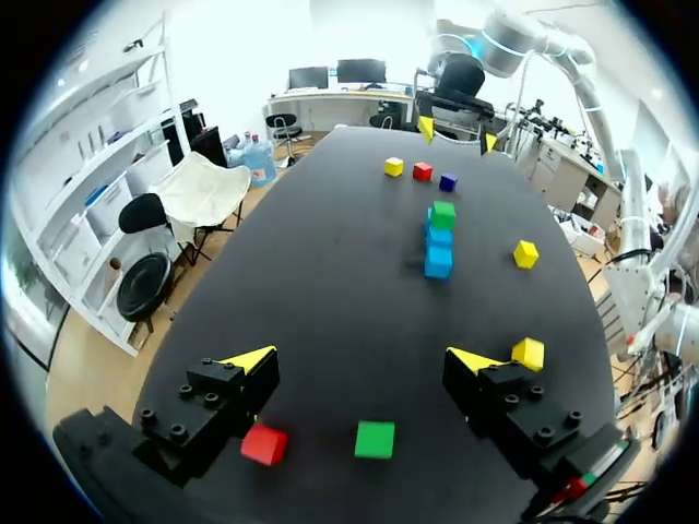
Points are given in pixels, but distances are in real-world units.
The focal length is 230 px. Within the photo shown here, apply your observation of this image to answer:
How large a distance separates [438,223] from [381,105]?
8.008 ft

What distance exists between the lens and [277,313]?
10.34 inches

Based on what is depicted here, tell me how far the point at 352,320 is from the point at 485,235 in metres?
0.28

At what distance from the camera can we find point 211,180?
1171 mm

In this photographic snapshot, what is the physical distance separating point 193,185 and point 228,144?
1.05 m

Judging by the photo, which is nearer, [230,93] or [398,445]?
[398,445]

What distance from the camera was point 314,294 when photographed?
0.28 m

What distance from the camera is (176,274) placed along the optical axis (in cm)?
119.3

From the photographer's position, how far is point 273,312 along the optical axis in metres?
0.26

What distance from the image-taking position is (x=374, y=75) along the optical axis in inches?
84.80

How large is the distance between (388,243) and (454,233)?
0.12 m

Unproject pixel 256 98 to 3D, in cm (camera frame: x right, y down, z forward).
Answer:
(-128.1, -207.7, 205.5)

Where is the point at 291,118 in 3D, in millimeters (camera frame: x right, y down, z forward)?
(-660, -1423, 1796)

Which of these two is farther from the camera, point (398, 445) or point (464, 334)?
point (464, 334)

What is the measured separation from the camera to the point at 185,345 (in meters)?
0.22

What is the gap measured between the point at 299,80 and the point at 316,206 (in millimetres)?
3287

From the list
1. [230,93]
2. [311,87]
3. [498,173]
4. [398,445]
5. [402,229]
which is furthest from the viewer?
[311,87]

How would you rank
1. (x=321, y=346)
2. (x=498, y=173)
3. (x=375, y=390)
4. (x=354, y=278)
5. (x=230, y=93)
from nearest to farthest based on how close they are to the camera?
(x=375, y=390)
(x=321, y=346)
(x=354, y=278)
(x=498, y=173)
(x=230, y=93)

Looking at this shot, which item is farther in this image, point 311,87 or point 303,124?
point 303,124

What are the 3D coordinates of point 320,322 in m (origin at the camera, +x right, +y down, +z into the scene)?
(-0.045, 0.064, 0.257)

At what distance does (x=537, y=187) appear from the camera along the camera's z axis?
1.60 metres

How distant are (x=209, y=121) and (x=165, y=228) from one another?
51.12 inches

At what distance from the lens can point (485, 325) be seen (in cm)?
25.1
